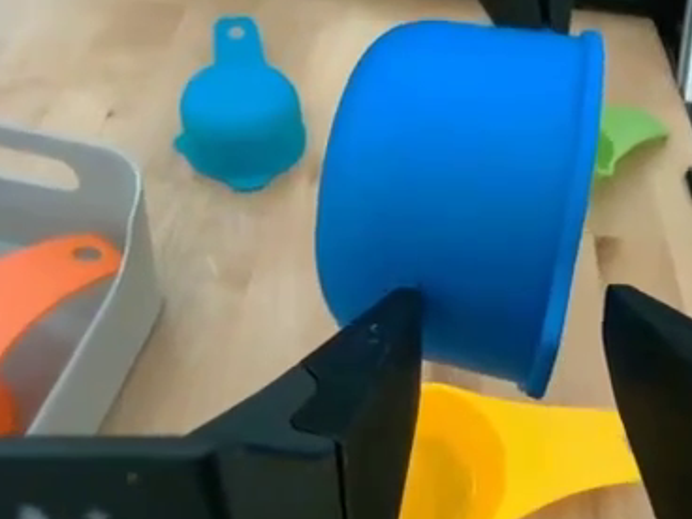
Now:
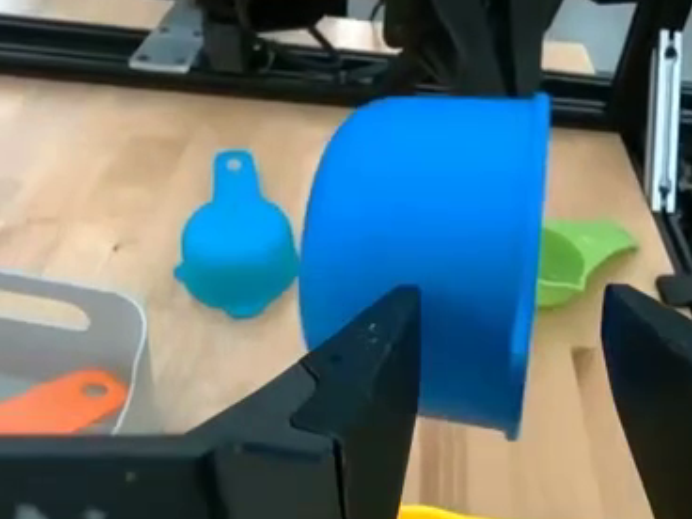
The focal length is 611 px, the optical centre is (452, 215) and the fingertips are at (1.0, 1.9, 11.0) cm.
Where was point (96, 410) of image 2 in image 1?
[89, 275]
